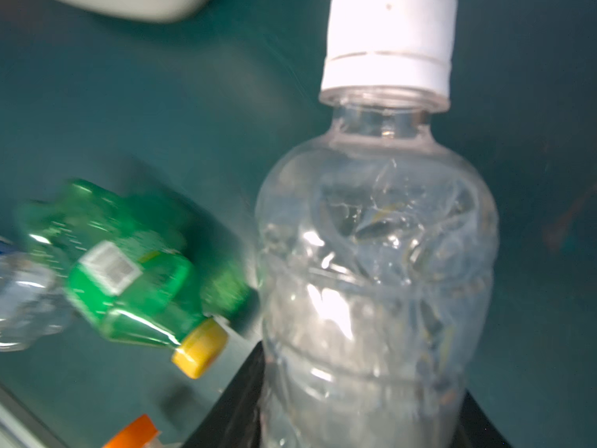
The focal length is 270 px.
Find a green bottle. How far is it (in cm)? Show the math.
Location: (108, 243)
Opposite edges: (63, 190), (211, 362)
Apparent span = √((211 - 63)² + (362 - 190)²) = 227 px
Real span ≈ 15.3 cm
Depth = focal length × real span / apparent span = 270 × 15.3 / 227 = 18.2 cm
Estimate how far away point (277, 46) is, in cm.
20.5
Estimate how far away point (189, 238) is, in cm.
21.5
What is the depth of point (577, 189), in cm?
16.3
